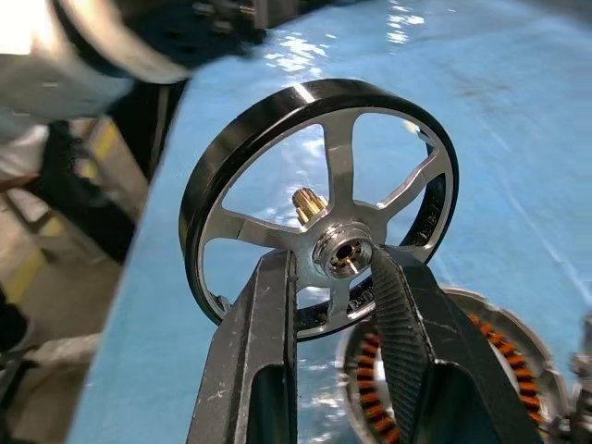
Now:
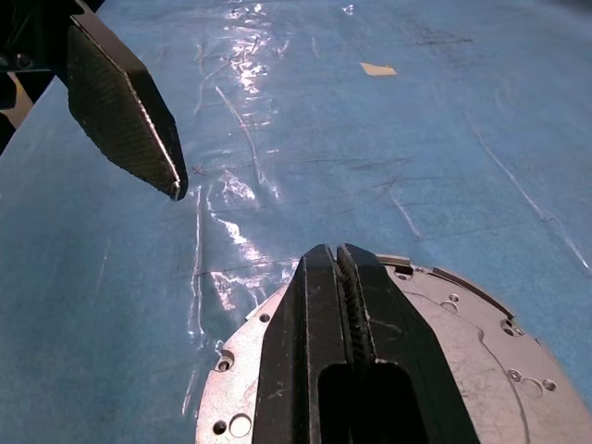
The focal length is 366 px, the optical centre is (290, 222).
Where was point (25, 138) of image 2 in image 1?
[155, 209]
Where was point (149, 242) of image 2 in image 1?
hidden
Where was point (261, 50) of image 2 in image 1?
hidden
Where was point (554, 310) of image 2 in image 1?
[556, 339]
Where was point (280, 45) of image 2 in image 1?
hidden
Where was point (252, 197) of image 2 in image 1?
hidden
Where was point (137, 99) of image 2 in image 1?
moved
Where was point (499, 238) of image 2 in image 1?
[517, 280]
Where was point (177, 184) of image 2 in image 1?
moved
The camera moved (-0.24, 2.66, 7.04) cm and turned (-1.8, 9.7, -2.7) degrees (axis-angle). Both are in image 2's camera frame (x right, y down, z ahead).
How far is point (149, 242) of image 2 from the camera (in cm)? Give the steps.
In image 1: hidden, so can't triangulate
Estimated depth ≈ 17.5 cm
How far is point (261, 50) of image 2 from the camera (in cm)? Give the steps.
In image 1: hidden, so can't triangulate
Estimated depth ≈ 33.4 cm
